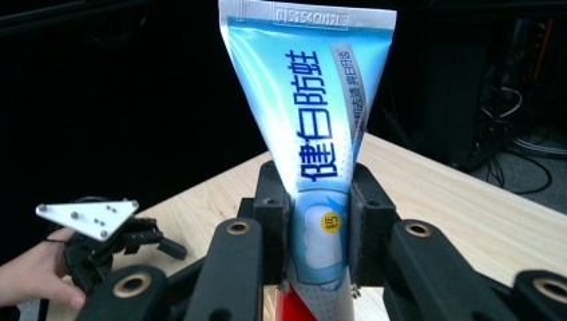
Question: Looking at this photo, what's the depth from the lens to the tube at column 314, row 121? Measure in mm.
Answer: The depth is 86 mm.

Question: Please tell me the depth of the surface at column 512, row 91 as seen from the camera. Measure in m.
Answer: The surface at column 512, row 91 sits about 1.365 m away.

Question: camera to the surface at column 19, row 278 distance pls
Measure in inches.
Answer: 12.5 in.

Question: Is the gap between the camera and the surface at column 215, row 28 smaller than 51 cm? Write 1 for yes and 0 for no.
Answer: 0

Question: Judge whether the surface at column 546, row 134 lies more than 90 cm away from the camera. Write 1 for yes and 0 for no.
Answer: 1

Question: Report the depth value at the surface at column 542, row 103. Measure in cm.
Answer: That's 148.1 cm.

